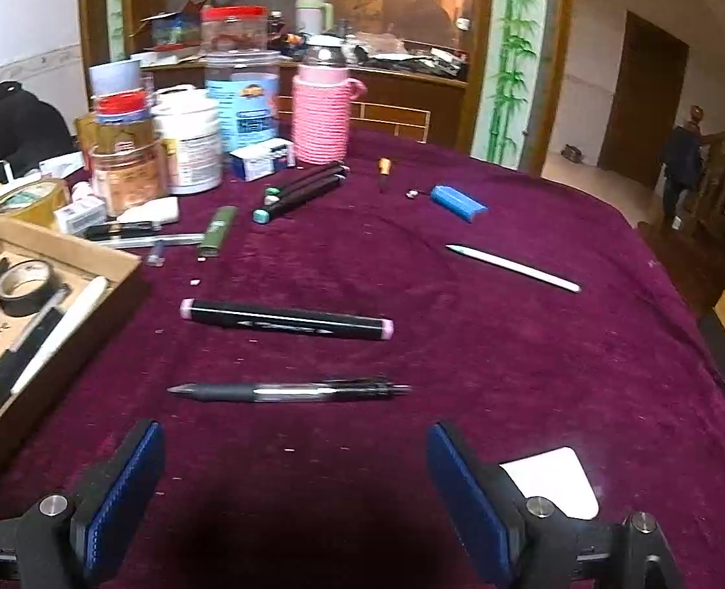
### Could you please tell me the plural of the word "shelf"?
Shelves

### how far away is the white card @ (555,482) from the camera in this shot
I need it in meters. Leave out the unit.
0.175

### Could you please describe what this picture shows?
A gripper's two dark jaws with blue pads reach over a table with a deep purple cloth, where pens, a white card, a cardboard tray and various containers are laid out.

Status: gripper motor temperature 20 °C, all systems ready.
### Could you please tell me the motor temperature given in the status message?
20 °C

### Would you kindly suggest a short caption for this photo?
Pens and containers on a purple-covered table

### Looking at this photo, what's the depth of the white stylus @ (514,268)? I need it in meters. Leave out the unit.
0.387

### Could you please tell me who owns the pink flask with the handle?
The photo can't tell me that.

